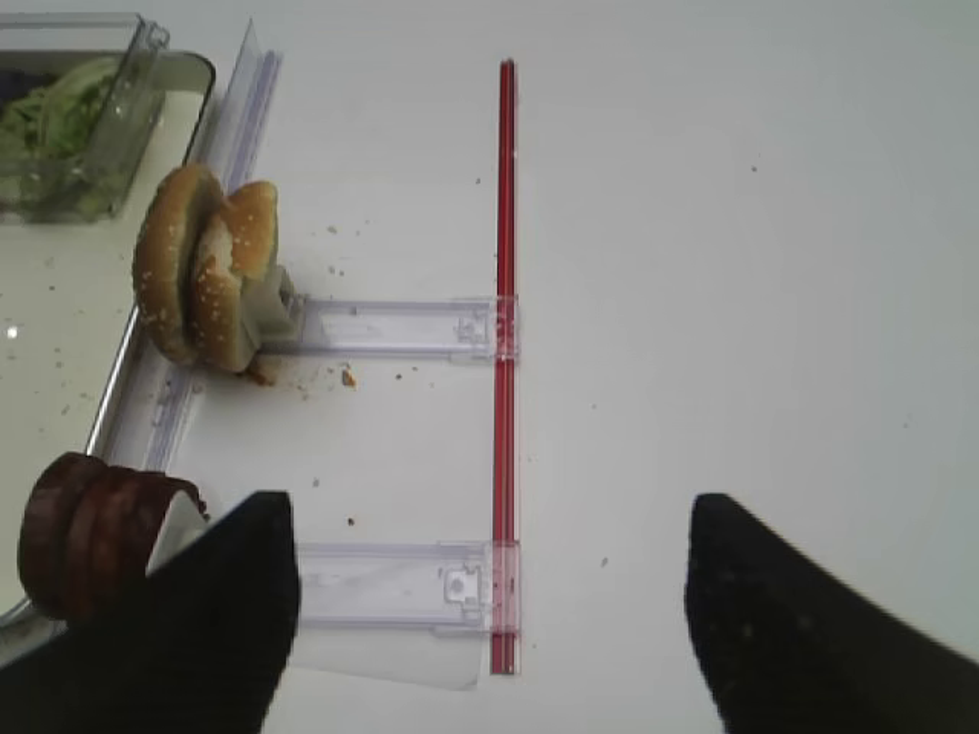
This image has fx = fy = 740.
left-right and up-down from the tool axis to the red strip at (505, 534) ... 1 centimeter to the right, then 13 centimeters down.
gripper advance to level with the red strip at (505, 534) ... 18 centimeters.
